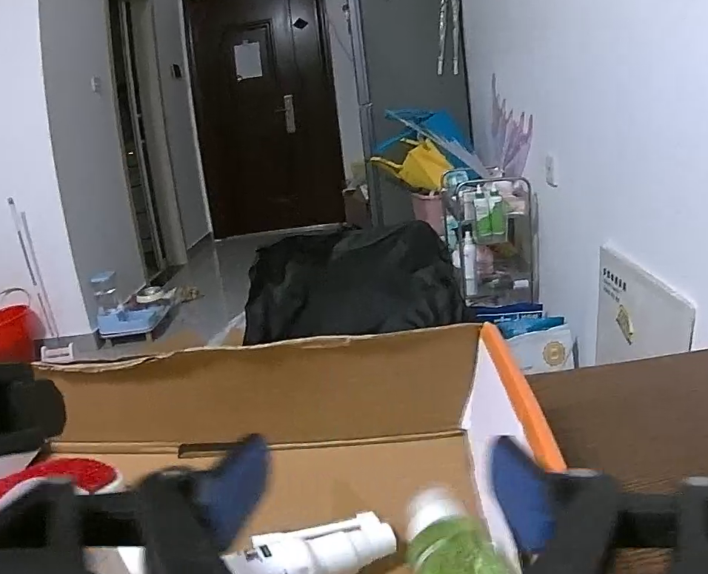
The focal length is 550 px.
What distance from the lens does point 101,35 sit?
109.62 inches

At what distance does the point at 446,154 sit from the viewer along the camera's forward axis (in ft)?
7.658

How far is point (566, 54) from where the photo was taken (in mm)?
1280

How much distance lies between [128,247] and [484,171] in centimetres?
217.3

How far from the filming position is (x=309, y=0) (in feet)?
13.263

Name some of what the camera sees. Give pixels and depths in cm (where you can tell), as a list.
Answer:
- green spray bottle [453,551]
- white tube bottle [312,547]: 20.5 cm

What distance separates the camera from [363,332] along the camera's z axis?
4.331ft

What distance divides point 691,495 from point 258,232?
4.664m

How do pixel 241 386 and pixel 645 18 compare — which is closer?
pixel 241 386

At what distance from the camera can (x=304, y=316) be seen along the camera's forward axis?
4.341ft

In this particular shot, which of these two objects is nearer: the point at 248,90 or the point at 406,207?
the point at 406,207

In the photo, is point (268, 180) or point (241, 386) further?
point (268, 180)

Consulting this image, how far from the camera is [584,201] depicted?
4.295ft

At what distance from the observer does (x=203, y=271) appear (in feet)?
11.994

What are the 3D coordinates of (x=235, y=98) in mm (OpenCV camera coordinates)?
(-983, -1551, 4287)

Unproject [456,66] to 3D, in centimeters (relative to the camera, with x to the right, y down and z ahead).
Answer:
(50.7, -112.6, 260.9)

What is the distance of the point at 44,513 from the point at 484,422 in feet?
0.749

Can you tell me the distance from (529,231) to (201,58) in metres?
3.509
